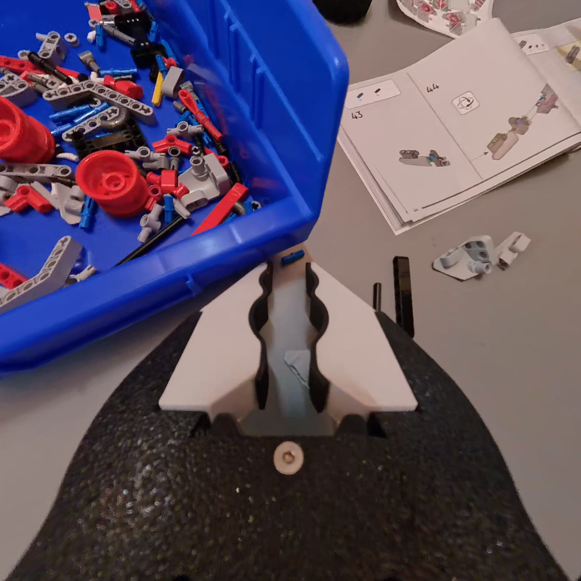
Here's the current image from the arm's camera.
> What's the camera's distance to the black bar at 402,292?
Estimated at 6.2 in.
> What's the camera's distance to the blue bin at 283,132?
Estimated at 4.0 in.
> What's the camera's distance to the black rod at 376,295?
Estimated at 6.2 in.
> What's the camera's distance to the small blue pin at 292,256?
Estimated at 6.1 in.
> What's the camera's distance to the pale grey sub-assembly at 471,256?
Estimated at 6.9 in.
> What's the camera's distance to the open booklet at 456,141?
Estimated at 7.8 in.
